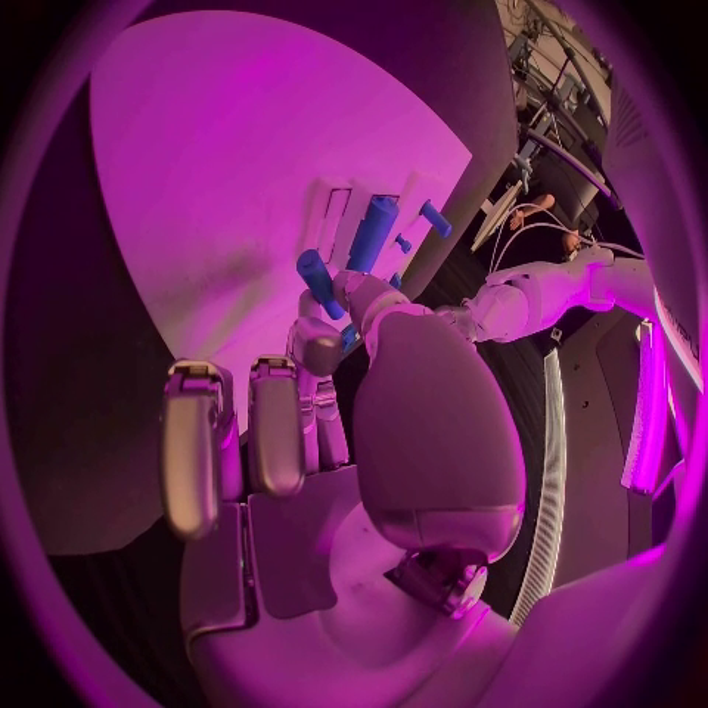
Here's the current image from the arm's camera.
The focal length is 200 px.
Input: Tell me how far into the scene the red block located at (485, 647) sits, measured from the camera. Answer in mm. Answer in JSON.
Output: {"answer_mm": null}
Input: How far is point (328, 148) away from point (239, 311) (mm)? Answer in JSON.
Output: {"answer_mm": 108}
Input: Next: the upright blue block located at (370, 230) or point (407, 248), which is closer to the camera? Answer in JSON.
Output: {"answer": "upright blue block located at (370, 230)"}
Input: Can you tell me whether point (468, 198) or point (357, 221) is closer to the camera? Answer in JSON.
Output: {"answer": "point (357, 221)"}
